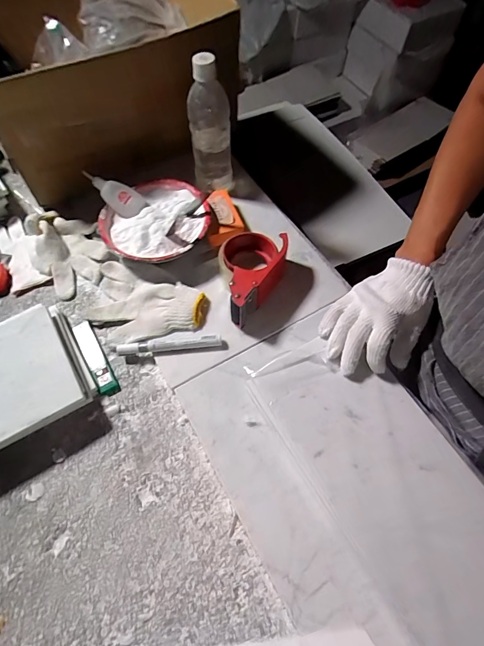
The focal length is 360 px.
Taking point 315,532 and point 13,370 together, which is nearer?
point 315,532

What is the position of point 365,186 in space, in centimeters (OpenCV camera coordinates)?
(28.7, -31.6, 84.7)

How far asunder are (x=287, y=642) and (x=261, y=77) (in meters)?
1.720

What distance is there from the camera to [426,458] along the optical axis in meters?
0.405

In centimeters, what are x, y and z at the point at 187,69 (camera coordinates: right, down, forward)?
(-9.1, -42.1, 60.5)

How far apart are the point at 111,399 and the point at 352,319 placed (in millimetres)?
332

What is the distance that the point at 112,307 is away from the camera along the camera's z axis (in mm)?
545

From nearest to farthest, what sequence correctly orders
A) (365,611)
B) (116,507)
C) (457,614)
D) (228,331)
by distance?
(457,614) < (365,611) < (116,507) < (228,331)

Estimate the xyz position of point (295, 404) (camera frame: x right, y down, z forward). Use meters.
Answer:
(0.064, 0.097, 0.432)

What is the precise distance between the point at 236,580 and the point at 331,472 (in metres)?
0.158

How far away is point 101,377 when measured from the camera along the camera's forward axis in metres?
0.494

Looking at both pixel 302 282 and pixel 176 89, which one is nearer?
pixel 302 282

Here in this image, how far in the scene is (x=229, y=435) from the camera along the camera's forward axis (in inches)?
18.23

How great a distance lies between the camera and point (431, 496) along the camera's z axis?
384 millimetres

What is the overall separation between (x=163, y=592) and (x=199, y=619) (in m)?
0.046

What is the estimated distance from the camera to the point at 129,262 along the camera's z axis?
0.565 meters

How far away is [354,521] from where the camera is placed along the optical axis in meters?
0.373

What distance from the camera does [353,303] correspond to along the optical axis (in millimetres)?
459

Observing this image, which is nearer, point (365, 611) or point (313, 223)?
point (365, 611)

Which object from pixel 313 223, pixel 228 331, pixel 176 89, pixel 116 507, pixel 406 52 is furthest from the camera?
pixel 406 52

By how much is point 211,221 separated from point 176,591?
0.484 metres

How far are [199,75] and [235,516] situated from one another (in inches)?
22.72

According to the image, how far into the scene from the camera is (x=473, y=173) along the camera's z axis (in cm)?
40.1
